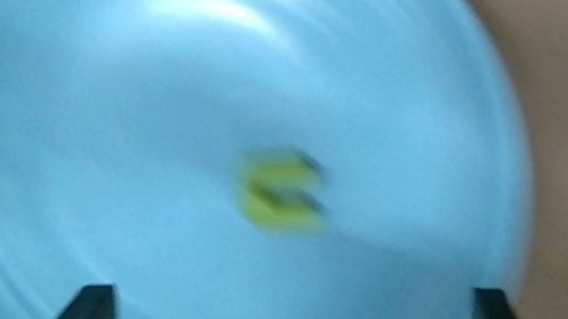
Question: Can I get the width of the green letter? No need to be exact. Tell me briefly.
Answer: 24 mm wide.

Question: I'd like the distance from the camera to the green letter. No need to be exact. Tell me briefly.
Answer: I'd say 221 mm.

